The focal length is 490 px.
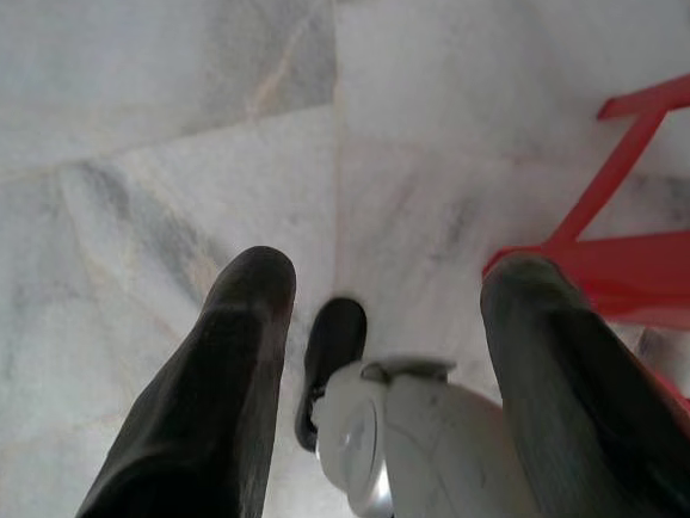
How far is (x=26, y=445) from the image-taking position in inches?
23.89

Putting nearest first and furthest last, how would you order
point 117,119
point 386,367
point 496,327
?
point 496,327 → point 386,367 → point 117,119

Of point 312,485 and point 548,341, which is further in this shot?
point 312,485

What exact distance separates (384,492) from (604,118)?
62.1cm

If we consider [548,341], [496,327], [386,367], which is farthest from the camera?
[386,367]

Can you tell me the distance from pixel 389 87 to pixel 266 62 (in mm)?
164

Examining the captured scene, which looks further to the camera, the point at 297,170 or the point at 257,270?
the point at 297,170

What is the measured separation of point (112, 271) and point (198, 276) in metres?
0.11

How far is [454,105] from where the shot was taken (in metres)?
0.66

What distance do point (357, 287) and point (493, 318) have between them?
54.3 cm

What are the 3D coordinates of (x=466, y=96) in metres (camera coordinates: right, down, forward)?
(0.164, -0.222, 0.659)

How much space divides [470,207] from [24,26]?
613 millimetres

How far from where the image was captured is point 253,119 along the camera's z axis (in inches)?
24.86

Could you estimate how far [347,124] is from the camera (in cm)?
64.2

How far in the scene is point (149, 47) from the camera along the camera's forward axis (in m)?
0.62

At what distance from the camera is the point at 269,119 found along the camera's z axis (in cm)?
63.3

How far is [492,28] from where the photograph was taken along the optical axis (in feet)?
2.18

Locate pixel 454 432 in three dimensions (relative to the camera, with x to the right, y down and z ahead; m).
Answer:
(0.045, 0.071, 0.198)

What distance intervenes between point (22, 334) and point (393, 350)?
18.45 inches

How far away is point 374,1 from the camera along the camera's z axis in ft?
2.13

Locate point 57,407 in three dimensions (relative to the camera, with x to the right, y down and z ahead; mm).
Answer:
(-361, 187, 610)

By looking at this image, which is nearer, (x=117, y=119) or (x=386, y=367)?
(x=386, y=367)

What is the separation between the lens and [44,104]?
0.61m
